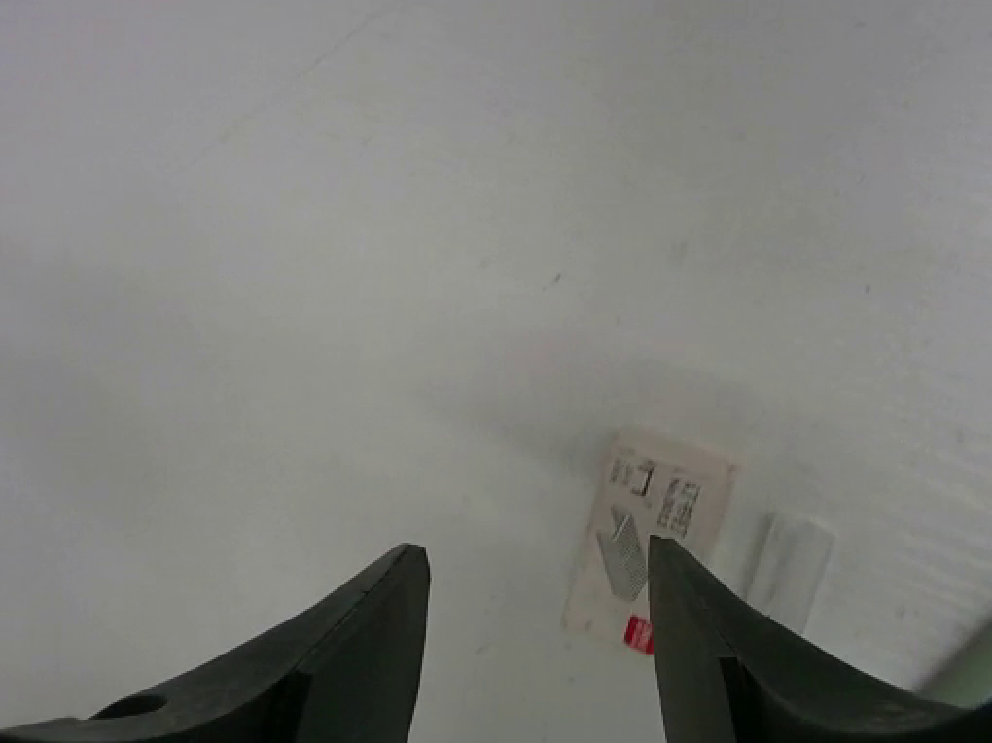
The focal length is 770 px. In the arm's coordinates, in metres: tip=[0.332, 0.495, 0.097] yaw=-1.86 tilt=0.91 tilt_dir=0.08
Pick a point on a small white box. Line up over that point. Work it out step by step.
Small white box: at (662, 487)
Where the gripper would land: (640, 521)
Gap right in the picture ~ 0.007 m
Gap up in the picture ~ 0.009 m
Picture right, in the arm's axes = (cos(yaw), sin(yaw)) = (cos(-1.86), sin(-1.86)) = (-0.285, -0.958)
Picture up, in the arm's axes = (-sin(yaw), cos(yaw)) = (0.958, -0.285)
Move = gap right * picture right + gap up * picture up = 0.007 * (-0.285, -0.958) + 0.009 * (0.958, -0.285) = (0.007, -0.009) m
Goal = tip + move = (0.332, 0.495) + (0.007, -0.009) = (0.339, 0.486) m
Length of the move = sqrt(0.007**2 + (-0.009)**2) = 0.011 m
Lined up before moving (within 0.02 m)? 0.011 < 0.02, so yes
